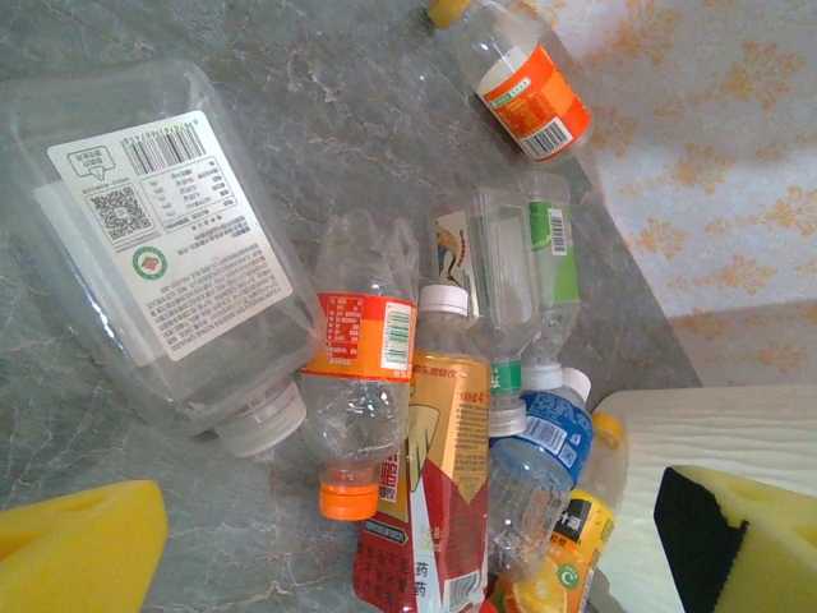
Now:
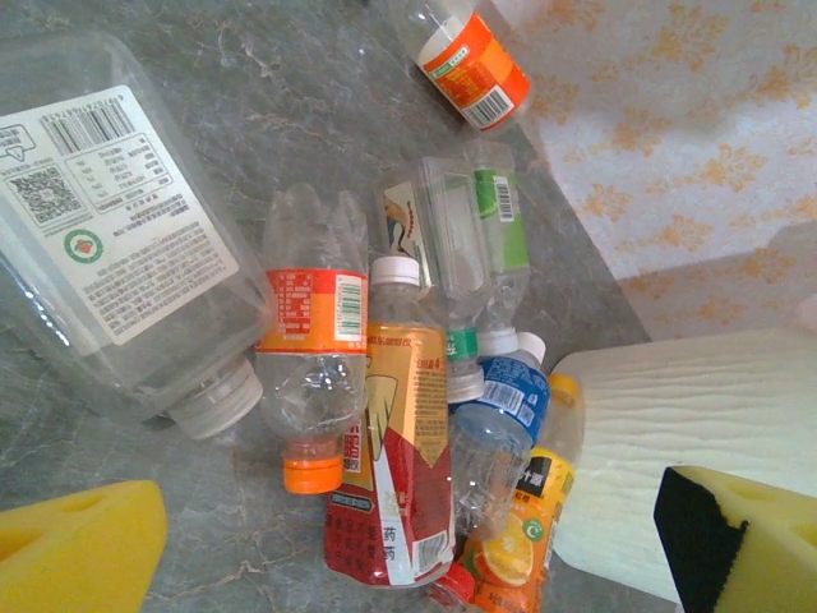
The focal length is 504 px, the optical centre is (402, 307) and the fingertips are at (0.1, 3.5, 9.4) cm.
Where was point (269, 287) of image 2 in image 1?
[320, 310]
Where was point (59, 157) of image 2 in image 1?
[135, 177]
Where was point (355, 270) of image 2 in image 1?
[405, 298]
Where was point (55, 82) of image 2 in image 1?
[137, 106]
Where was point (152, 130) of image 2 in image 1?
[221, 154]
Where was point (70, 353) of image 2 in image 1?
[128, 362]
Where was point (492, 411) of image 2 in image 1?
[532, 448]
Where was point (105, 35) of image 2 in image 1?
[186, 62]
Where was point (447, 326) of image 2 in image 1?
[492, 358]
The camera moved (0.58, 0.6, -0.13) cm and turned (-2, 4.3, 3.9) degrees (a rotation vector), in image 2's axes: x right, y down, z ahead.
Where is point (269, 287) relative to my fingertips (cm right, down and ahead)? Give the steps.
In image 1: (320, 310)
Lens distortion: small, but there's too little parallax to triangulate reliably
Estimated depth: about 23.2 cm
Right of the camera = (x - centre x) * depth / focal length = (269 - 402) * 23.2 / 504 = -6.1 cm
Down from the camera = (y - centre y) * depth / focal length = (287 - 307) * 23.2 / 504 = -0.9 cm
From the fingertips = (right, down, depth) - fingertips = (-6.1, -0.9, 23.2) - (0.1, 3.5, 9.4) = (-6.2, -4.4, 13.8) cm
Between the fingers? no
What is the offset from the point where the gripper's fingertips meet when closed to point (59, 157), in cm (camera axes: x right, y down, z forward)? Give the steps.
In image 1: (135, 177)
Lens distortion: small
Without the rotation = (135, 177) rotated by (2, -4.3, -3.9) degrees = (72, 173)
Shift in y = 173 - 157 = 16 px
Pixels from centre = 173 - 307 = -134 px
Depth = (focal length * move down - pixels from centre * move ahead) / shift = (504 * 0.6 - (-134) * (-0.13)) / 16 = (302.4 - 17.42) / 16 = 284.98 / 16 = 17.8 cm
Right of the camera: about -12.3 cm
Down from the camera: about -5.4 cm
From the fingertips = (right, down, depth) - fingertips = (-12.3, -5.4, 17.8) - (0.1, 3.5, 9.4) = (-12.4, -8.9, 8.4) cm
Between the fingers? no
